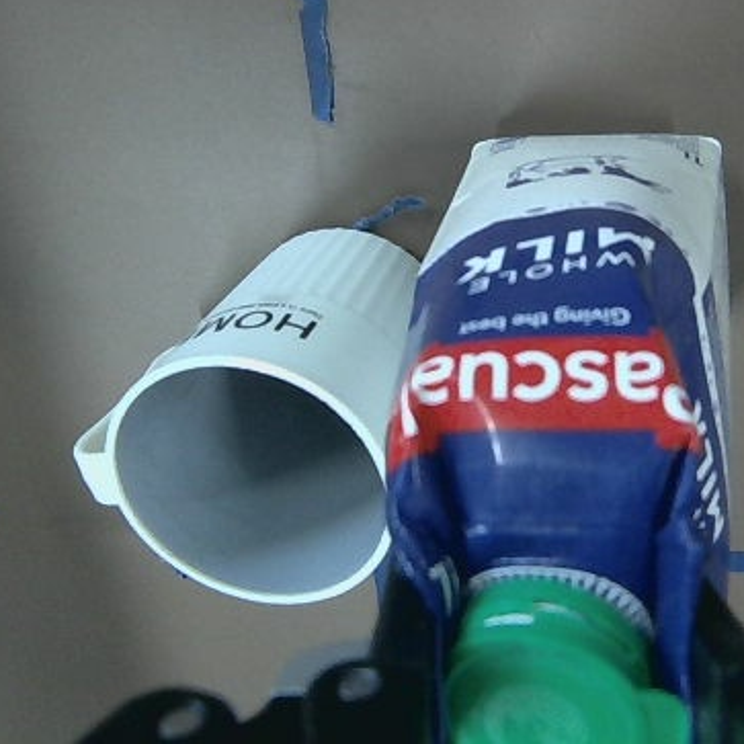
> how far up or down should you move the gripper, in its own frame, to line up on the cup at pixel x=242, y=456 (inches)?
down 1
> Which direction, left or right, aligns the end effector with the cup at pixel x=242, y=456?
left
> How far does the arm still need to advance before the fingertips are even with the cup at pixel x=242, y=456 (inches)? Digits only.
6
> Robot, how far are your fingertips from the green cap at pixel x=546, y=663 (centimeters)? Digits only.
4
